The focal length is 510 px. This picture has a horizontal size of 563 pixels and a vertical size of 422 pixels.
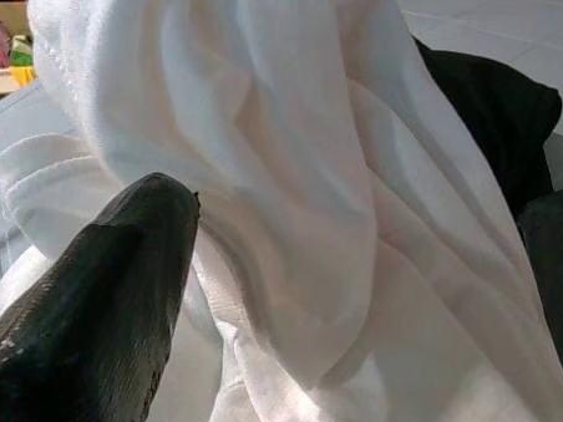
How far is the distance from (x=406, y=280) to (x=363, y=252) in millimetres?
18

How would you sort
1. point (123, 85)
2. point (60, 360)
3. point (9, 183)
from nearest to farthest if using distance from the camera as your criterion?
point (60, 360) < point (123, 85) < point (9, 183)

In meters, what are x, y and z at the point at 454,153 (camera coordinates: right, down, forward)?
(0.052, -0.017, 0.151)

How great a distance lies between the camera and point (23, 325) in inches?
2.47

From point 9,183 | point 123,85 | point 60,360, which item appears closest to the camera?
point 60,360

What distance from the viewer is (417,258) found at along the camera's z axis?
0.135m

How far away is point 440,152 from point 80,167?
103 mm

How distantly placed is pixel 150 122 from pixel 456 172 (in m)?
0.089

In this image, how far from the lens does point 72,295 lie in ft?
0.214

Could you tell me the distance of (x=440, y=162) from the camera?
0.151 meters

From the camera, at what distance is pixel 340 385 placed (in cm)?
12.7

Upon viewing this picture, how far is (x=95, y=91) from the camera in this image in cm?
11.5

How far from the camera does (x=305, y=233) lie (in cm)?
11.9

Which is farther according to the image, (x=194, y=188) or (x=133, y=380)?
(x=194, y=188)

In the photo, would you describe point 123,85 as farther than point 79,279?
Yes

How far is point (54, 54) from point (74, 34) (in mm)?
16

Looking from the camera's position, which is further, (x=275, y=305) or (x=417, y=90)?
(x=417, y=90)

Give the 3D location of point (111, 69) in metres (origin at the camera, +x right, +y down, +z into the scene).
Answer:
(-0.037, -0.031, 0.113)

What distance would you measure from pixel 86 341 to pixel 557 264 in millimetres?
76

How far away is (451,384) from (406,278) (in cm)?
2.8

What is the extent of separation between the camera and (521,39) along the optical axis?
1.445 ft

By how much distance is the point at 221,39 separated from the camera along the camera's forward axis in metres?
0.119

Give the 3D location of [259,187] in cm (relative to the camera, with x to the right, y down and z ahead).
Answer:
(-0.5, -0.5, 11.5)
